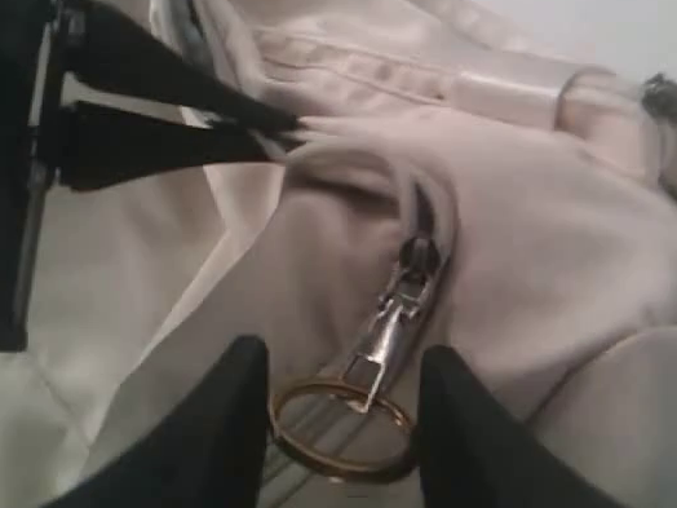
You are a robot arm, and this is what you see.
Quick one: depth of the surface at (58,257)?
31.4 cm

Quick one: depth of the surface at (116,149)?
20.3 cm

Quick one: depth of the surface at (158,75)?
20.2 cm

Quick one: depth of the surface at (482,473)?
7.5 cm

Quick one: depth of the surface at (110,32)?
19.3 cm

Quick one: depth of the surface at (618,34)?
35.3 cm

